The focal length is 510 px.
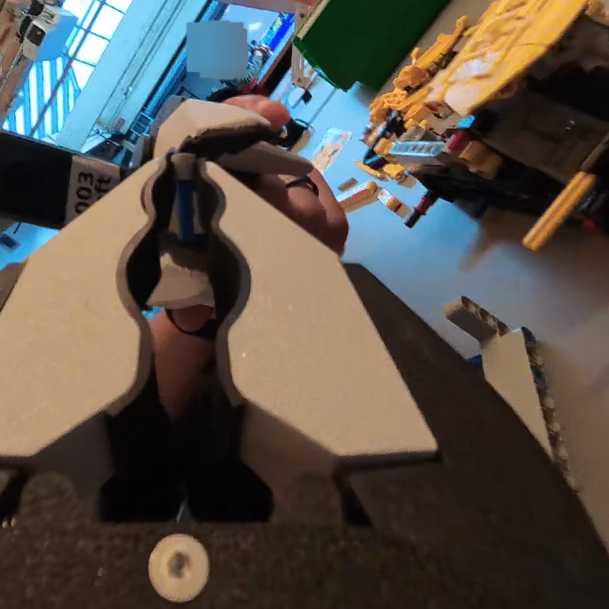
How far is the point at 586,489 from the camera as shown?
157 millimetres

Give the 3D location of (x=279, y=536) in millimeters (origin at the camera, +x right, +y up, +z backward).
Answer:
(-4, -23, -57)

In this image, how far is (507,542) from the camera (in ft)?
0.219

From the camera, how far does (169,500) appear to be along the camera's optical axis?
259mm

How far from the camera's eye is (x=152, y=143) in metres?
0.228

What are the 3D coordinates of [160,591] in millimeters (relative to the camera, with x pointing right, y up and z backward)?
(-15, -27, -52)

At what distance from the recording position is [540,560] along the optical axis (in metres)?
0.066

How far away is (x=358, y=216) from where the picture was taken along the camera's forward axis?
39.5 cm

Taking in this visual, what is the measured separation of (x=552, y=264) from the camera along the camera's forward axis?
8.17 inches

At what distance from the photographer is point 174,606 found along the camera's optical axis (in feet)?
0.168

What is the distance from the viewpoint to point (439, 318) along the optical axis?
0.245 m

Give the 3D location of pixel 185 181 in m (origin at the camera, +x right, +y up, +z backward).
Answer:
(-0.034, 0.035, -0.134)
